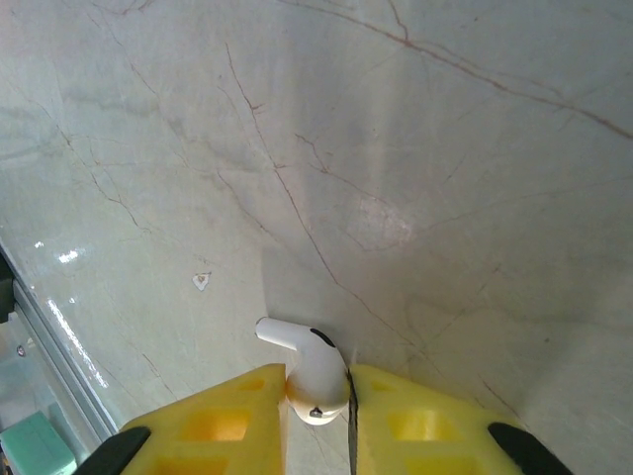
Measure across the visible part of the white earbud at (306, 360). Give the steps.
Physical span ~ 2.6 cm
Edge pixels: (288, 322), (334, 417)
Apparent span = sqrt((334 - 288)**2 + (417 - 322)**2) = 106 px
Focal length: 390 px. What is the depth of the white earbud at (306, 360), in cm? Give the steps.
Distance from the camera = focal length * physical span / apparent span = 390 * 2.6 / 106 = 9.6 cm
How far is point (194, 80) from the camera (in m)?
0.101
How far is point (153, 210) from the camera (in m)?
0.132
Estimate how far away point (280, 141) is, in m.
0.089
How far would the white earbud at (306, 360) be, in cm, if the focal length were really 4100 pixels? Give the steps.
Distance from the camera = focal length * physical span / apparent span = 4100 * 2.6 / 106 = 100.6 cm
